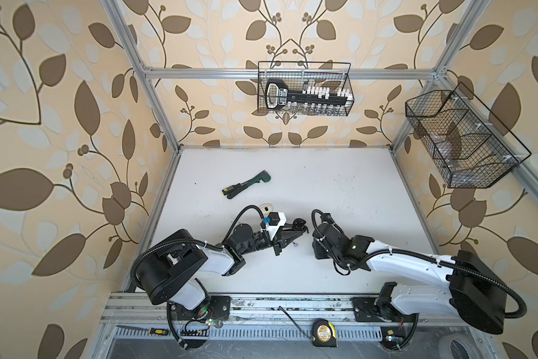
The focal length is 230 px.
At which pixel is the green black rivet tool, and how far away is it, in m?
(264, 177), 1.086 m
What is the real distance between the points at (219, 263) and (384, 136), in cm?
104.8
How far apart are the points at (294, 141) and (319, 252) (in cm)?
64.6
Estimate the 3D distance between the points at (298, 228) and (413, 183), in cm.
74.6
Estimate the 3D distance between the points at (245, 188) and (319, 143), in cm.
48.3
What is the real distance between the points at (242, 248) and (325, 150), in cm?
74.9
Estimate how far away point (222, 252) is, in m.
0.614
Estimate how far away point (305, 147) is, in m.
1.244
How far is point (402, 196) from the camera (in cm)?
103.6
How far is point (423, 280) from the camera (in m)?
0.482
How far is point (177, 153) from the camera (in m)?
1.238
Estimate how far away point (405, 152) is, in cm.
118.6
